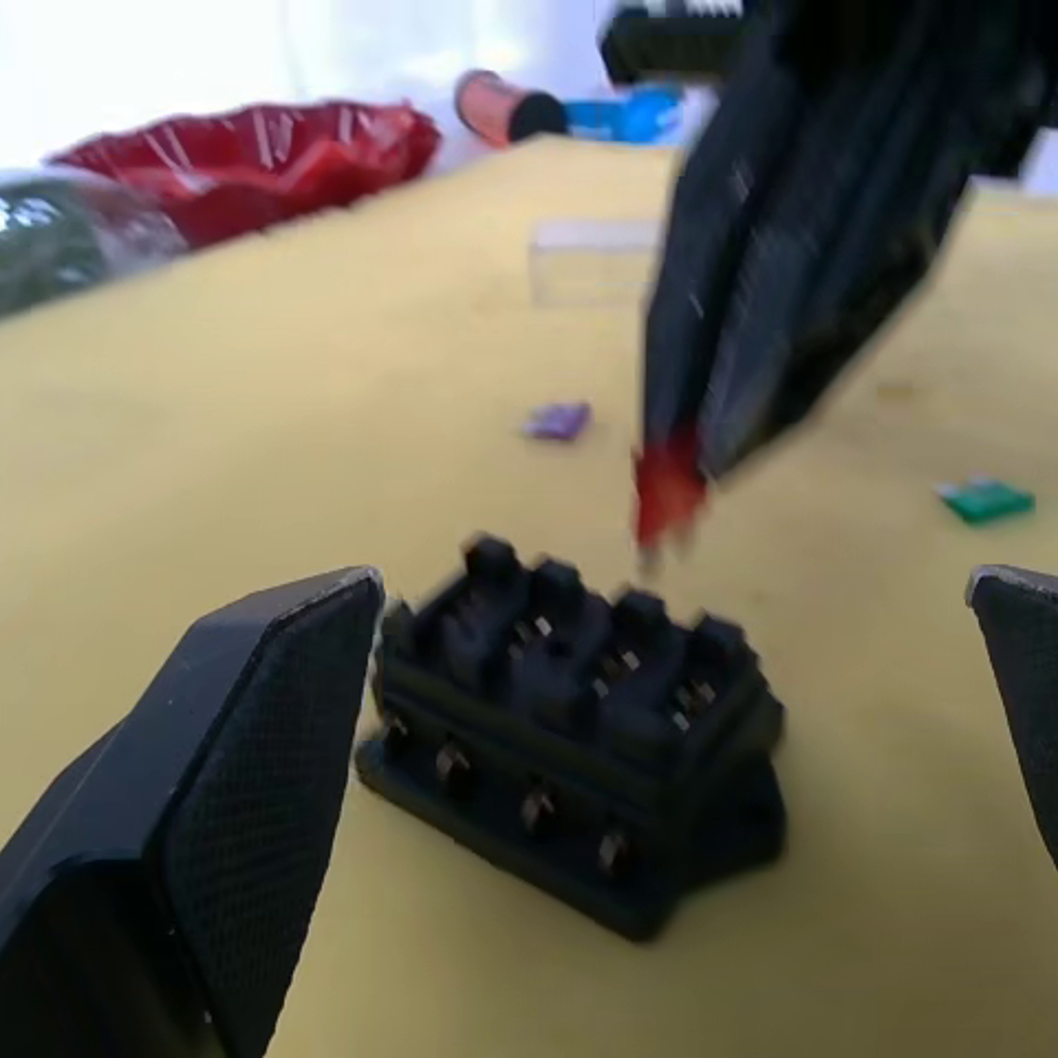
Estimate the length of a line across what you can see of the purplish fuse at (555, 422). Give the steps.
Actual size ≈ 2.0 cm
Endpoints: (525, 422), (587, 422)
Apparent size = 587 - 525 = 62 px
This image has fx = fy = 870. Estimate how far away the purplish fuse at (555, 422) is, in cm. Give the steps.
Distance = focal length · actual size / apparent size = 870 · 2.0 / 62 = 28.1 cm
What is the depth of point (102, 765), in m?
0.061
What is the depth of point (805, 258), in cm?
10.5
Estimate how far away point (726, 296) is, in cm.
11.2
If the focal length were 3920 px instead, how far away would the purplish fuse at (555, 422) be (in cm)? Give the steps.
Distance = focal length · actual size / apparent size = 3920 · 2.0 / 62 = 126.5 cm
